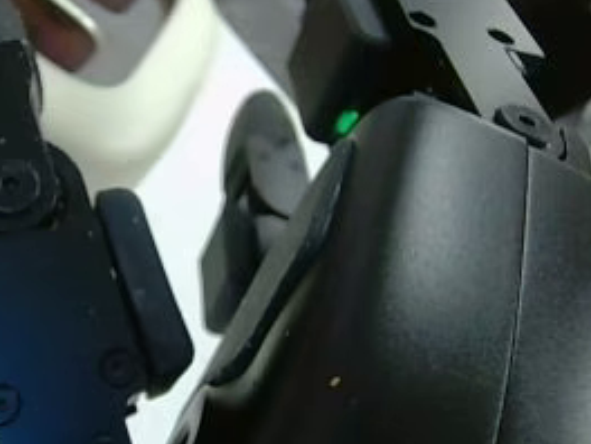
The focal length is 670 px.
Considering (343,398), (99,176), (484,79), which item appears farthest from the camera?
(99,176)

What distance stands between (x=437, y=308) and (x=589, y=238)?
0.076ft

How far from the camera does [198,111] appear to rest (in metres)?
0.469

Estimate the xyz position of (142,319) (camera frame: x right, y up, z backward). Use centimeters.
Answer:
(-1.8, -1.1, -7.6)

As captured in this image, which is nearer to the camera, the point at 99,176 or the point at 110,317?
the point at 110,317

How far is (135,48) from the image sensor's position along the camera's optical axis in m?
0.182

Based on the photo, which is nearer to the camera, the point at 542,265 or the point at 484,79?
the point at 542,265

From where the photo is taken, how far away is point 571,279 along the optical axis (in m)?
0.075

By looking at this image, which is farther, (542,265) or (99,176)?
(99,176)

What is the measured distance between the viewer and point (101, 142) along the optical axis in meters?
0.155

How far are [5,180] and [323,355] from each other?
0.041m

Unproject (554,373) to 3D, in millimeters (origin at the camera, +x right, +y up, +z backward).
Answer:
(24, -14, -68)

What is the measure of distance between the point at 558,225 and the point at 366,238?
2.3 centimetres

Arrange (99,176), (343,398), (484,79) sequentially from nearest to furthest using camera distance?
(343,398)
(484,79)
(99,176)

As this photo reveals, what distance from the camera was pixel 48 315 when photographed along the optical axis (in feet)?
0.231

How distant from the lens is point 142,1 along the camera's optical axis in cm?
19.8

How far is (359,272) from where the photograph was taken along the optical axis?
0.066 m

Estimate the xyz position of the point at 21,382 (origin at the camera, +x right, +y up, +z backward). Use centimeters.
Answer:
(-2.9, -1.7, -6.7)

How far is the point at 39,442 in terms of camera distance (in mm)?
65

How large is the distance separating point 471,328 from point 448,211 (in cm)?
1.3

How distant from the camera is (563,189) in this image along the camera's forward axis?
82mm

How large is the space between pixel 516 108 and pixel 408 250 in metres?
0.037

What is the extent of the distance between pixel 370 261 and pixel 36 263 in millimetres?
36
